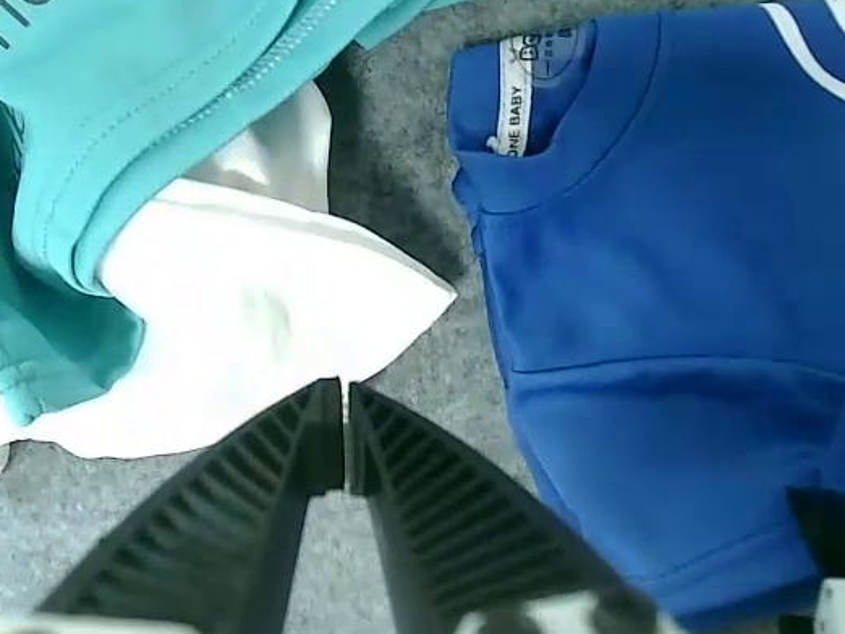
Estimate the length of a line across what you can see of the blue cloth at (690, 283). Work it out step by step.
Real size ≈ 20.3 cm
Endpoints: (668, 13), (719, 624)
Size in pixels = √((719 - 668)² + (624 - 13)²) = 613 px
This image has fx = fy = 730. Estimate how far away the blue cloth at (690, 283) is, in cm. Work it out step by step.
Depth = focal length × real size / size in pixels = 730 × 20.3 / 613 = 24.2 cm
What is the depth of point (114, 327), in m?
0.253
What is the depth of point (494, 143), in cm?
23.8
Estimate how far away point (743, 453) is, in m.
0.239
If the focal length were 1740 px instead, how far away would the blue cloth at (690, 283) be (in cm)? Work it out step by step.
Depth = focal length × real size / size in pixels = 1740 × 20.3 / 613 = 57.6 cm
